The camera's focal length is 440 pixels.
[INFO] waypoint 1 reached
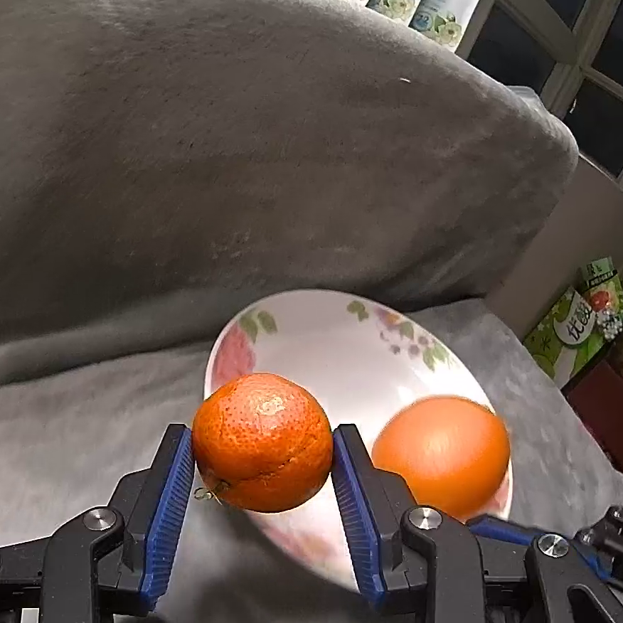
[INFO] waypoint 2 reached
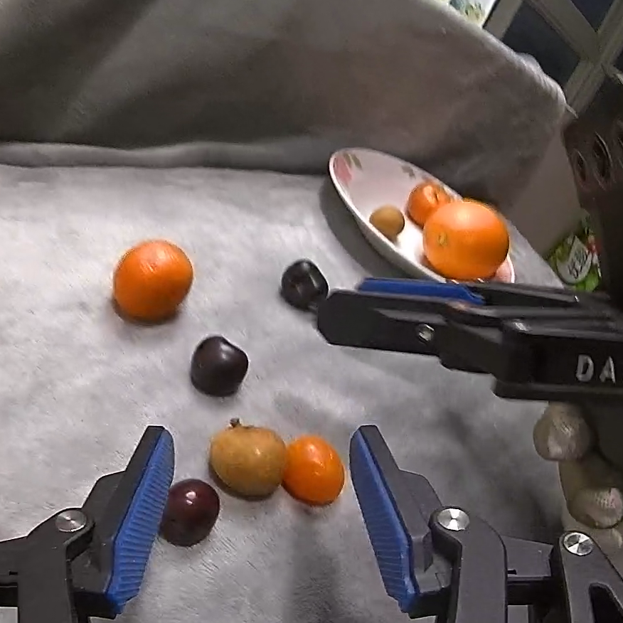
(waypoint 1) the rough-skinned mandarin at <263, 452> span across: 3.7cm
